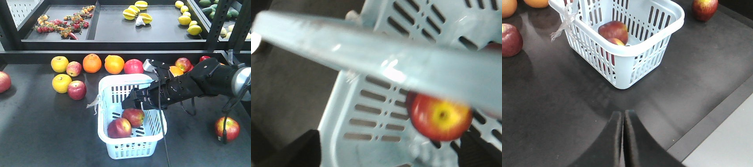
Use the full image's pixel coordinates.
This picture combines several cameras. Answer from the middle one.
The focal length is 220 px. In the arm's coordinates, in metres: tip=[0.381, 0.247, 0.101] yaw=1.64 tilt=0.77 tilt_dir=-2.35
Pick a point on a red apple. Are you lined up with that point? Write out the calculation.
Red apple: pixel (439, 117)
Spot straight below the gripper: (458, 140)
Offset right in the picture ≈ -0.013 m
Offset up in the picture ≈ 0.024 m
Picture right, in the arm's axes = (cos(yaw), sin(yaw)) = (cos(1.64), sin(1.64)) = (-0.069, 0.998)
Picture up, in the arm's axes = (-sin(yaw), cos(yaw)) = (-0.998, -0.069)
Move = offset right * picture right + offset up * picture up = -0.013 * (-0.069, 0.998) + 0.024 * (-0.998, -0.069) = (-0.023, -0.015) m
Goal = tip + move = (0.381, 0.247) + (-0.023, -0.015) = (0.358, 0.232) m
Length of the move = sqrt((-0.023)^2 + (-0.015)^2) = 0.027 m
Lined up (within 0.02 m)? 0.027 >= 0.02, so no
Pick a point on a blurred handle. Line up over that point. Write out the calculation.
Blurred handle: pixel (396, 59)
Spot straight below the gripper: (458, 140)
Offset right in the picture ≈ 0.021 m, ignoring height (the point only appears left of the landing spot because of the viewpoint)
Offset up in the picture ≈ 0.038 m
Picture right, in the arm's axes = (cos(yaw), sin(yaw)) = (cos(1.64), sin(1.64)) = (-0.069, 0.998)
Picture up, in the arm's axes = (-sin(yaw), cos(yaw)) = (-0.998, -0.069)
Move = offset right * picture right + offset up * picture up = 0.021 * (-0.069, 0.998) + 0.038 * (-0.998, -0.069) = (-0.039, 0.018) m
Goal = tip + move = (0.381, 0.247) + (-0.039, 0.018) = (0.342, 0.265) m
Length of the move = sqrt((-0.039)^2 + 0.018^2) = 0.043 m
Lined up before the move (within 0.02 m)? 0.043 >= 0.02, so no
